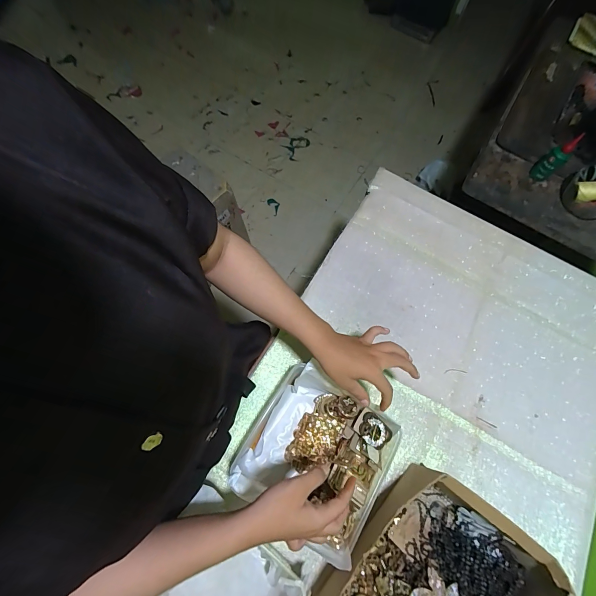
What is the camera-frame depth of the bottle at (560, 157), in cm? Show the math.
Opposite edges: (532, 179), (583, 133)
Physical span across the view ≈ 16.2 cm
Span in the image = √((583 - 532)² + (179 - 133)²) = 69 px
Focal length ≈ 310 px
Distance = focal length × physical span / span in the image = 310 × 16.2 / 69 = 72.8 cm
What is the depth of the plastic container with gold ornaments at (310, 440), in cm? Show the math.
Opposite edges: (255, 421), (372, 505)
Physical span across the view ≈ 22.0 cm
Span in the image = √((372 - 255)² + (505 - 421)²) = 144 px
Distance = focal length × physical span / span in the image = 310 × 22.0 / 144 = 47.4 cm
